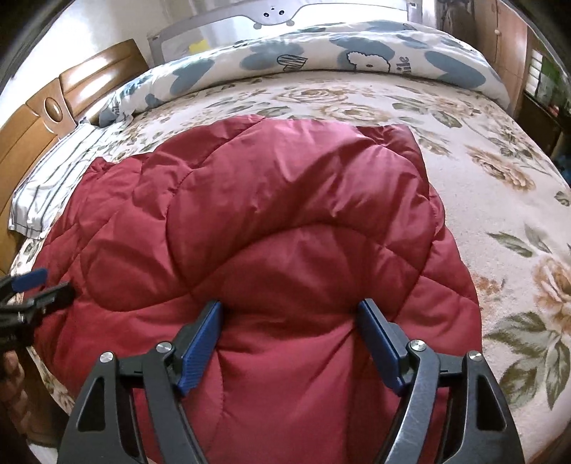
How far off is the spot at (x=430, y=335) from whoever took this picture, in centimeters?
Maybe 9.0 cm.

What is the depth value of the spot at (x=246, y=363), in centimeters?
The spot at (x=246, y=363) sits about 9.3 cm away.

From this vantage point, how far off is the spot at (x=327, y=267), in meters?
Roughly 0.109 m from the viewpoint.

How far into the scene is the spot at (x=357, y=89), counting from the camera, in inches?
Depth: 17.6 in.

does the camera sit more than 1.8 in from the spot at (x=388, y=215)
Yep

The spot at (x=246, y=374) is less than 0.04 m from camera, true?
Nope

